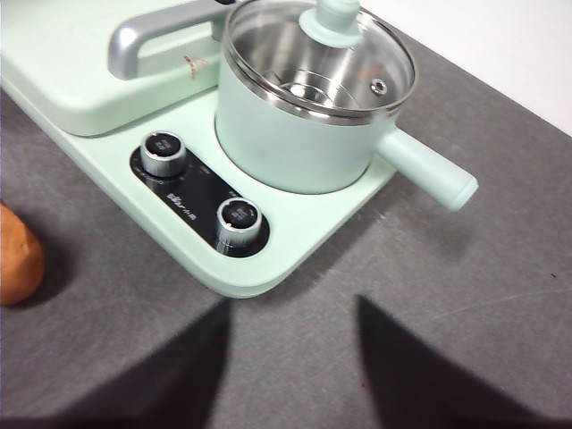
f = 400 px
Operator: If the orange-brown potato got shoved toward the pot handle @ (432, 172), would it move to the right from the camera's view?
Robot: yes
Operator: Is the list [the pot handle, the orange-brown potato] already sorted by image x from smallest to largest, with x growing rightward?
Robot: no
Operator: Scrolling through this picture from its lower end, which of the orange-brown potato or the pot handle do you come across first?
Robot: the orange-brown potato
